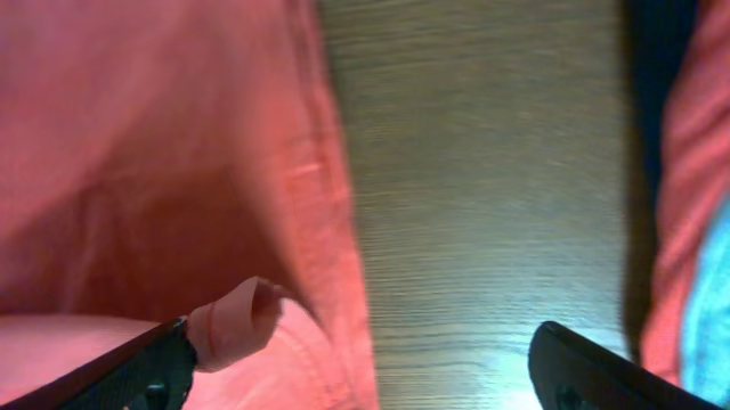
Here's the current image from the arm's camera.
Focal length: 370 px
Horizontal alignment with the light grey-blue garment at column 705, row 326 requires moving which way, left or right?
Should be right.

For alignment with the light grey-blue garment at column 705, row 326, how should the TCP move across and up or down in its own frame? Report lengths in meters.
It's 0.162 meters right and 0.053 meters down.

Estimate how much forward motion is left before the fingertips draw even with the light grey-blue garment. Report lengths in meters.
Close to 0.063 meters.

